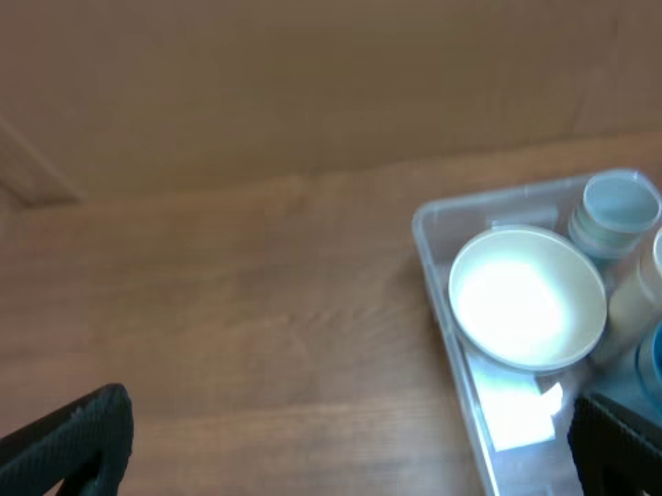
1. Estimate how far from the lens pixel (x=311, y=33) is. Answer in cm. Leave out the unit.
53.9
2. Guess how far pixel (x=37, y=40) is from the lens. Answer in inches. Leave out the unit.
20.9
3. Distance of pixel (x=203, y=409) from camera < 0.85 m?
Yes.
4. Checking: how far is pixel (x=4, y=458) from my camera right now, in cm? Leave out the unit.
6.6
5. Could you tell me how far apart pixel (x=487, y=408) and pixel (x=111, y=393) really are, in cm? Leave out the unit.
50.5
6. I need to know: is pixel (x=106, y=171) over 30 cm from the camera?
Yes.
